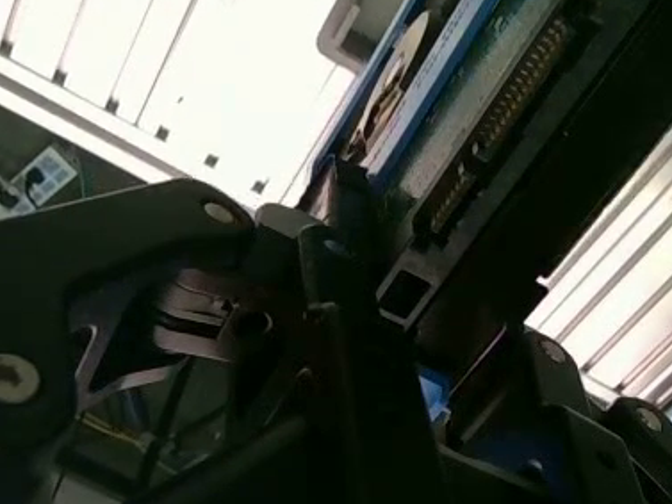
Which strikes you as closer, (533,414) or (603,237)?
(533,414)

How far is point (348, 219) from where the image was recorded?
14.0 cm

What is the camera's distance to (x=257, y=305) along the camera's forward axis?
0.368 feet

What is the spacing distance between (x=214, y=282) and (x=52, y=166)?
4.770ft

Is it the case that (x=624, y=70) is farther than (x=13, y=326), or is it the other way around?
(x=624, y=70)

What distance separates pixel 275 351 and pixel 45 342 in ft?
0.14

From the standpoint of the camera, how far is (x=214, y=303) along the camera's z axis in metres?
0.11

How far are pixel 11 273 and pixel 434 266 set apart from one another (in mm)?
67

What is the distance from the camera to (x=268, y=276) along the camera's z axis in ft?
0.38

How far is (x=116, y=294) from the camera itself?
93 mm

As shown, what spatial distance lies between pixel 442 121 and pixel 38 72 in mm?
451

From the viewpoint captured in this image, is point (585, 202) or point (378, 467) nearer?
point (378, 467)

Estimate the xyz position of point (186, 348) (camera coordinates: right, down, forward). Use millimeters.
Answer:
(-23, 15, 109)

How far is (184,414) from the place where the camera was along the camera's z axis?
5.217 ft

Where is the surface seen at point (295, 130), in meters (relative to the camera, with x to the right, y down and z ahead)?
(-0.029, -0.088, 0.520)

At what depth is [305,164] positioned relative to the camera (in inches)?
20.95

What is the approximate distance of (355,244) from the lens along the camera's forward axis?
0.13m

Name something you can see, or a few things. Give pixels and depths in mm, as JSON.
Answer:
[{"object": "disk", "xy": [542, 52], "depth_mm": 107}]
